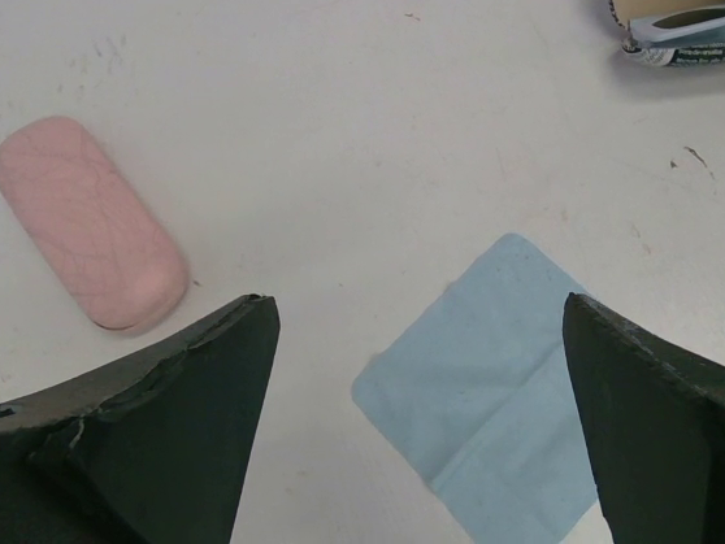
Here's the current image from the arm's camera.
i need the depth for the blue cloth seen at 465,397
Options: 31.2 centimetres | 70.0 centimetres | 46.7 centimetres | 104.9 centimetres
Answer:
31.2 centimetres
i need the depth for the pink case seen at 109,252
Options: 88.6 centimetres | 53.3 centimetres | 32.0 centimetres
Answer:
32.0 centimetres
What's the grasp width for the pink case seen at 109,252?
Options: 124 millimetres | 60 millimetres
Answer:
60 millimetres
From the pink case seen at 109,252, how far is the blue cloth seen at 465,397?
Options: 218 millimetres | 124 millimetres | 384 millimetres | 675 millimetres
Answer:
218 millimetres
